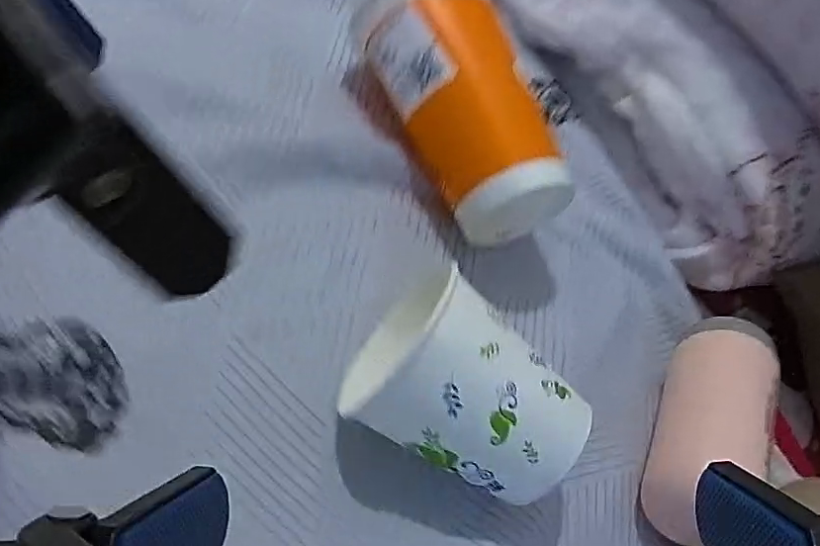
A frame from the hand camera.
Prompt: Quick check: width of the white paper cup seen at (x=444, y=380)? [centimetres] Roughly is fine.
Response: It's about 6 centimetres across.

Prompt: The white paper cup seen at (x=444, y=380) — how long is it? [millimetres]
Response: I'd guess 96 millimetres.

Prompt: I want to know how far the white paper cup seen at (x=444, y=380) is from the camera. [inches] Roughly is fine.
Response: Depth: 10 inches.

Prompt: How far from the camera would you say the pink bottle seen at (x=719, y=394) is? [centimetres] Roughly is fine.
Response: Its depth is about 33 centimetres.

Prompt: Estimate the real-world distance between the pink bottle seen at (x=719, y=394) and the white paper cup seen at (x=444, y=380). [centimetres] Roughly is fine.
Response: Roughly 16 centimetres.

